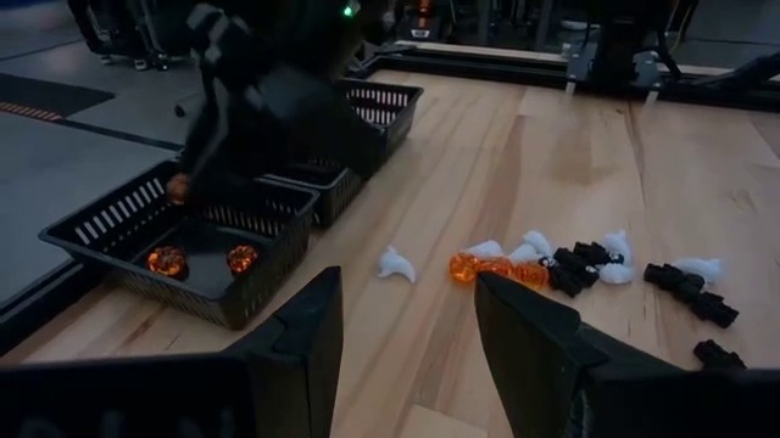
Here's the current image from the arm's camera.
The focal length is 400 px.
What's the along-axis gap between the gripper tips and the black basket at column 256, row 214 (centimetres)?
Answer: Only counting the approach direction, the black basket at column 256, row 214 is forward of the fingertip plane by 20.9 cm.
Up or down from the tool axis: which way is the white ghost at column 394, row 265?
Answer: For pointing at the white ghost at column 394, row 265, the required vertical shift in the gripper's own frame is down.
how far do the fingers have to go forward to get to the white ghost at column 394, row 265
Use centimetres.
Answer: Ignoring sideways offset, the white ghost at column 394, row 265 is ahead of the fingertips along the gripper's pointing direction by 16.5 cm.
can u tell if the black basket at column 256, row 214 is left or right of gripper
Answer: Relative to the end effector, the black basket at column 256, row 214 falls on the left.
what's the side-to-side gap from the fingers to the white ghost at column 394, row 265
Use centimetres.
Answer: The TCP must translate sideways to align with the white ghost at column 394, row 265, by 1.0 cm to the left.
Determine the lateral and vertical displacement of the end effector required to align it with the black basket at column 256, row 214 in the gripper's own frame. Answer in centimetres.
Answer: The sideways and vertical offset from the gripper's axis to the black basket at column 256, row 214 is 12.3 cm to the left and 4.9 cm down.
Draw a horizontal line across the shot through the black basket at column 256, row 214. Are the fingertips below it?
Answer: Yes.
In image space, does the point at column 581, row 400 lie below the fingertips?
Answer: Yes.
